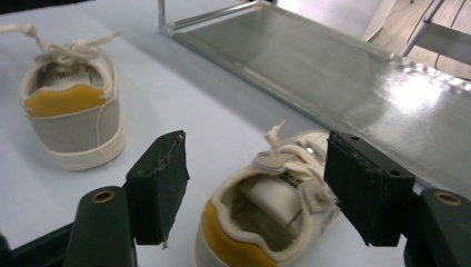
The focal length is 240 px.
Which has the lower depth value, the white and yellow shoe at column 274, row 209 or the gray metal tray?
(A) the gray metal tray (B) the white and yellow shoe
(B)

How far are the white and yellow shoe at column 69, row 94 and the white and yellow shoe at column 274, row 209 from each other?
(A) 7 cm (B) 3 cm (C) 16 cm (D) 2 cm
(C)

